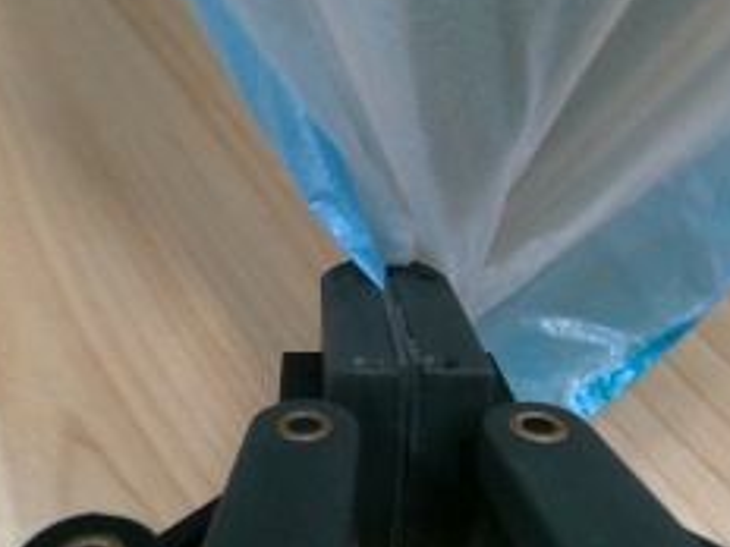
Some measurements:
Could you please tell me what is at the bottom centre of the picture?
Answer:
It is a robot gripper with its two jaws closed together.
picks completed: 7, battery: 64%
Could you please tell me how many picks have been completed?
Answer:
7 picks.
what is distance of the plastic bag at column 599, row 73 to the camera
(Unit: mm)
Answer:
101 mm.
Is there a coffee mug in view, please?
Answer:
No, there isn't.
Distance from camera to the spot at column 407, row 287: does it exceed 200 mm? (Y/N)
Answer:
N.
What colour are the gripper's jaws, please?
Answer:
Black.
